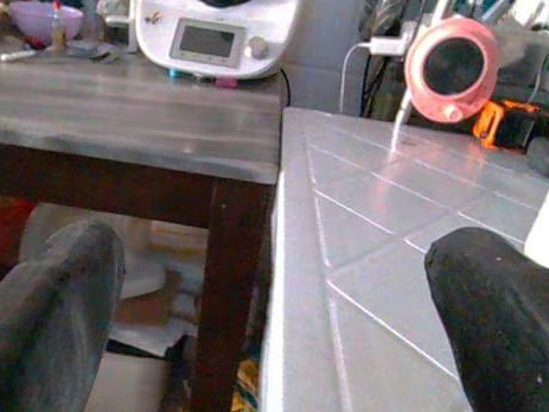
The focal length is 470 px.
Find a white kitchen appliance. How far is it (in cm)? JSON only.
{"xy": [190, 36], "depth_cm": 78.7}
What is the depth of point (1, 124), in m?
0.476
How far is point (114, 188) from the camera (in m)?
0.487
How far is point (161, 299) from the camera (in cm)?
95.0
